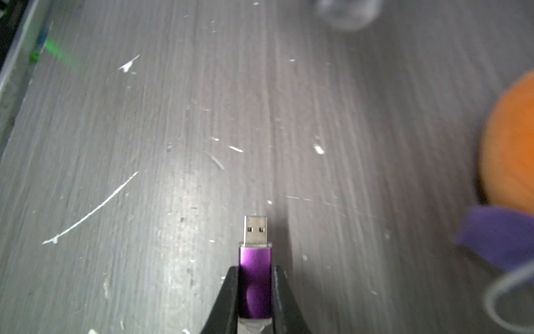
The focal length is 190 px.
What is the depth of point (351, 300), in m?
0.101
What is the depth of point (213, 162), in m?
0.133
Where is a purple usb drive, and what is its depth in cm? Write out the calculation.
Pixel: (254, 249)
Edge pixels: (239, 267), (271, 267)
Span in the image = 271 - 239 = 32 px
Physical span: about 1.5 cm
Depth = focal length * physical span / span in the image = 190 * 1.5 / 32 = 8.9 cm
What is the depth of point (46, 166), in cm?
14.9
